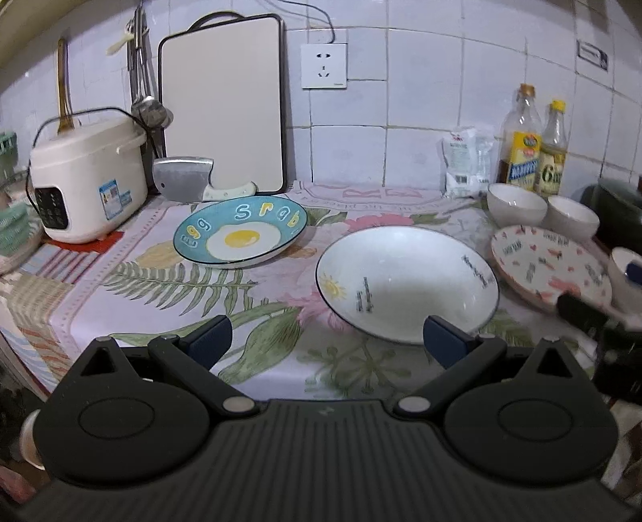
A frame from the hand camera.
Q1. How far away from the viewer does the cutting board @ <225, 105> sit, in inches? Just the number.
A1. 20.3

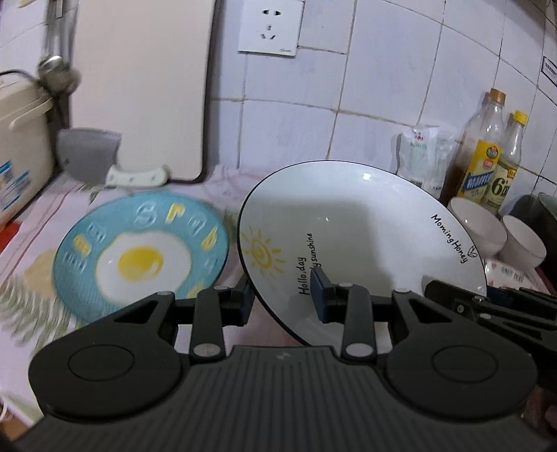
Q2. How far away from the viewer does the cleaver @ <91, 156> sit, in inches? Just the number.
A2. 13.8

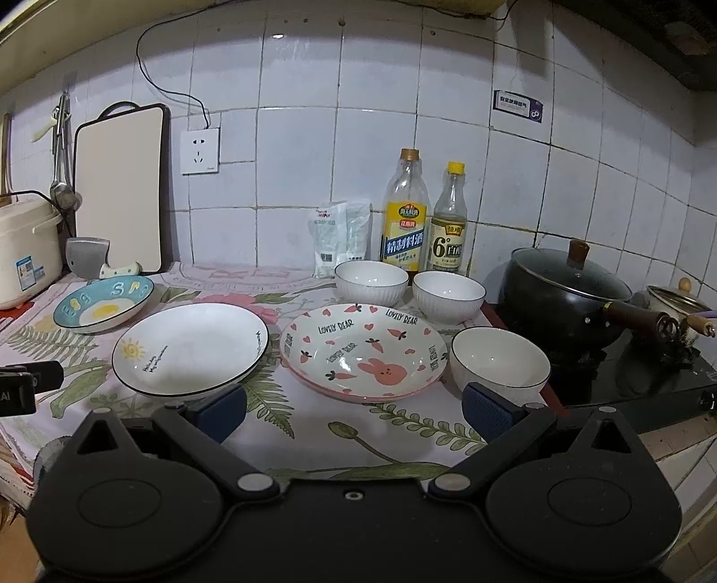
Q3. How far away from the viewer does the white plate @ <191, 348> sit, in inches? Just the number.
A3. 15.8

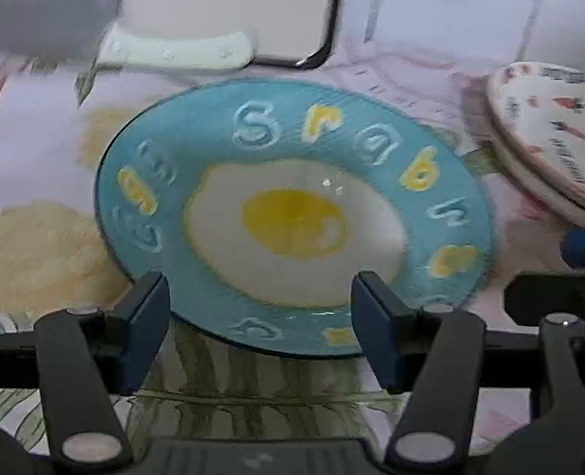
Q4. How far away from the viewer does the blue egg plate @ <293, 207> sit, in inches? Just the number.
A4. 11.8

